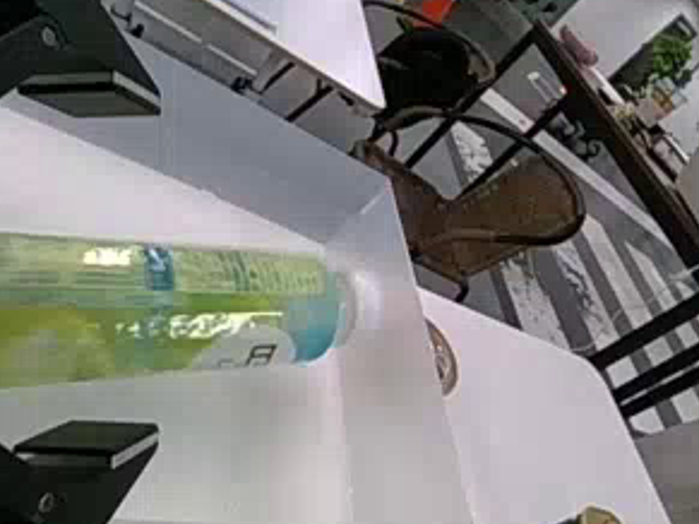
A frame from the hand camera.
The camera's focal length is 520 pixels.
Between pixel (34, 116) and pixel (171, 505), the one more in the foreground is pixel (171, 505).
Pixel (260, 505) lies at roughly 28 centimeters from the camera.
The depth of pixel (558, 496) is 44 centimeters.
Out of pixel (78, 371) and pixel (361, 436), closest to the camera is pixel (78, 371).
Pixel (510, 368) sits 53 centimeters from the camera.
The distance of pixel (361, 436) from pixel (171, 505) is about 12 centimeters.
